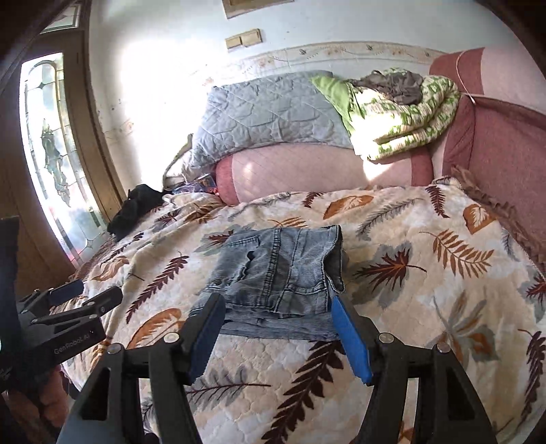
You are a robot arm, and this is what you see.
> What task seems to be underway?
Folding a pair of jeans
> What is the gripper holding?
Nothing
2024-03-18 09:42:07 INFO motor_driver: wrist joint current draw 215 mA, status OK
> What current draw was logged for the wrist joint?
The wrist joint's logged current draw was 215 mA.
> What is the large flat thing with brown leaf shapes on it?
It is a bedspread covering a bed.
> Depth-wise, which is further back, the folded grey-blue denim pants at (279, 274) or point (365, 212)?
point (365, 212)
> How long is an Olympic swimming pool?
An Olympic swimming pool is 50 metres long.
